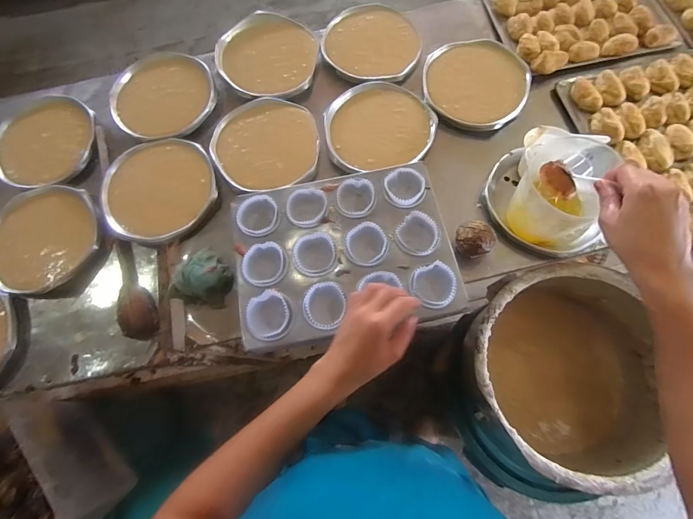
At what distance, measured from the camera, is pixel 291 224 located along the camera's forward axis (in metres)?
0.58

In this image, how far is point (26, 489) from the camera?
70.3 centimetres

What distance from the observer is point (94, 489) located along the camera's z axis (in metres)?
0.69

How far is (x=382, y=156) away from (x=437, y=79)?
19.5 centimetres

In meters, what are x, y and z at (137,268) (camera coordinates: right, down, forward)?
(-0.353, 0.015, 0.603)

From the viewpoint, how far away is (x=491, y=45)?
2.301ft

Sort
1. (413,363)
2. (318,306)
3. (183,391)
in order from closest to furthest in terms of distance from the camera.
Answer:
(318,306)
(183,391)
(413,363)

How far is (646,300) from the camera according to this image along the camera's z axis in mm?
350

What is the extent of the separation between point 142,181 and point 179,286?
22.3 centimetres

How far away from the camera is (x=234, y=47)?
2.354ft

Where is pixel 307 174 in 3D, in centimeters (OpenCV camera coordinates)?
(-7.2, -15.4, 65.0)

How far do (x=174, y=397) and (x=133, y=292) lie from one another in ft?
2.64

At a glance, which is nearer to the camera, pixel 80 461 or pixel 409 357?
pixel 80 461

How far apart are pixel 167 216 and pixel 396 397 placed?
1.08m

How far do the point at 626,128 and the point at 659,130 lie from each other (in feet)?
0.19

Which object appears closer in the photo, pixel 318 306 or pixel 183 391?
pixel 318 306

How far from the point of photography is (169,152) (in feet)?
2.13

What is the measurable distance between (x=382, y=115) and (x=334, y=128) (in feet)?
0.31

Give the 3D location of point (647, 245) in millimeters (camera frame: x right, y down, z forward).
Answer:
(292, -13, 345)

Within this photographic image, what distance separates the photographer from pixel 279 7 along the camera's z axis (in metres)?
2.13

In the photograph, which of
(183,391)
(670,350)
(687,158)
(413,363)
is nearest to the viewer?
(670,350)

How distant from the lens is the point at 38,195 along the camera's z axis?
64.9 cm

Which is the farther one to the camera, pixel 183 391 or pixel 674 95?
pixel 183 391
